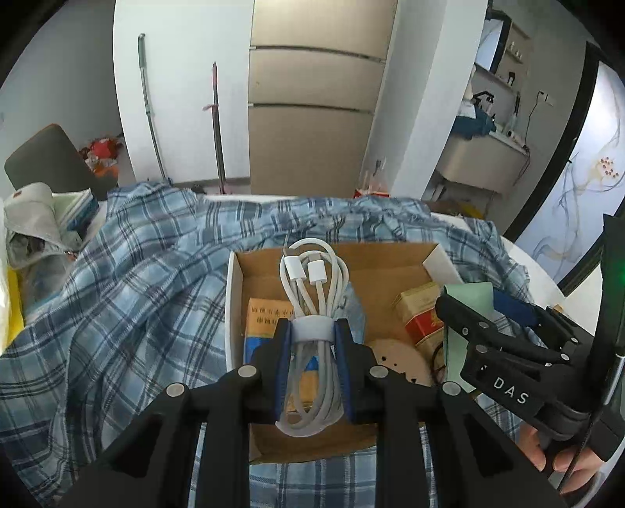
Query: How far is the surface at (260,168) from where the picture was taken, in inches? Roughly is fine. Digits only.
Result: 40
Query: The surface at (161,304) — depth, in inches? Roughly is fine. Digits only.
Result: 8
Query: For the log: distance between the surface at (260,168) and the surface at (311,385), in inches? Roughly is fine. Digits only.
Result: 41
